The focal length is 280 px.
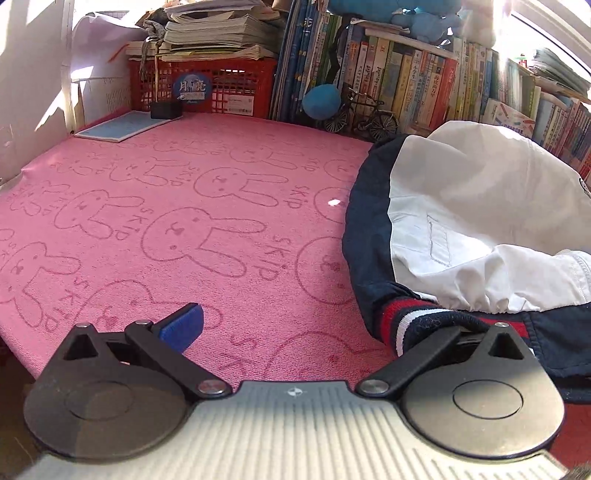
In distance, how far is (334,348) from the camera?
164 millimetres

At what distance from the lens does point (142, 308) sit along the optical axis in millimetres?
163

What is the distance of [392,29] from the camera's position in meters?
0.414

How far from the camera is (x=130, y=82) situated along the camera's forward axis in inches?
20.30

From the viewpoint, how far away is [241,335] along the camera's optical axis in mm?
162

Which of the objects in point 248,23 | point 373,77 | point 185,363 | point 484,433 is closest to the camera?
point 484,433

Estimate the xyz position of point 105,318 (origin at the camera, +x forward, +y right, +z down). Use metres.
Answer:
(0.149, -0.127, 0.053)

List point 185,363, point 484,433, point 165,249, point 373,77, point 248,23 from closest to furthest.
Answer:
point 484,433 → point 185,363 → point 165,249 → point 248,23 → point 373,77

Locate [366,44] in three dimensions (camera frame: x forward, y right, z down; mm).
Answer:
(442, 144, -393)

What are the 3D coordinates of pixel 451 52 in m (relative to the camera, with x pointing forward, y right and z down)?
(0.396, 0.315, -0.376)

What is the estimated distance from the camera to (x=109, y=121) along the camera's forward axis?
48.0 cm

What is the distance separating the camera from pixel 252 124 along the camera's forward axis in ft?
1.654

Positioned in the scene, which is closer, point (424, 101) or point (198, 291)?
point (198, 291)

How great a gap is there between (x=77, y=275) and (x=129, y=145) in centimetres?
29.4

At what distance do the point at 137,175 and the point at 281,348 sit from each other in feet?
0.911

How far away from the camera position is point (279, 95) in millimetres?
505

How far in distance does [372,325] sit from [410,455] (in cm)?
10.5

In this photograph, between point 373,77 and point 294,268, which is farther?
point 373,77

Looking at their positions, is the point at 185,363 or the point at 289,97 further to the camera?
the point at 289,97

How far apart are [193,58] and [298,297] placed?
0.470 metres

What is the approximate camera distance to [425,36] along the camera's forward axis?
1.341 feet

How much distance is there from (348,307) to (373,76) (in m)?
0.497

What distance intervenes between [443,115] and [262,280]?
0.507 meters
